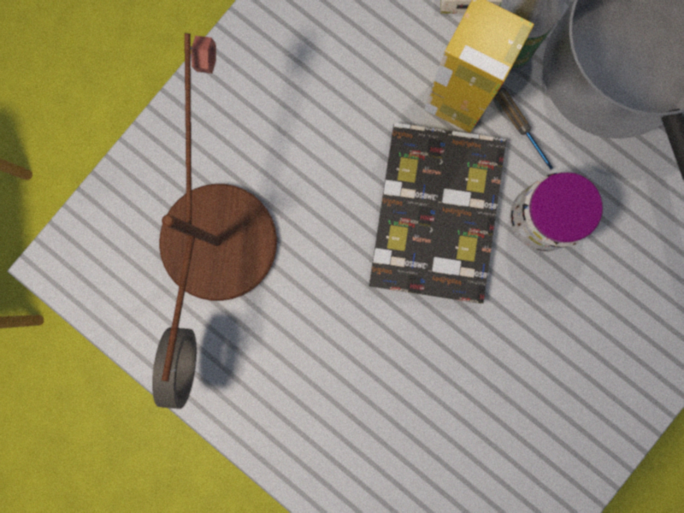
### Range to the box at pixel (476, 62)?
Close to 0.646m.

### Tell me the distance from the viewpoint to the jar at pixel (557, 211).
Close to 0.733m.

### Distance from the point at (521, 122) to the box at pixel (476, 62)?
Just about 0.204m.

### Checking: how far is the point at (647, 427) from my camera right now?
Roughly 0.809m.

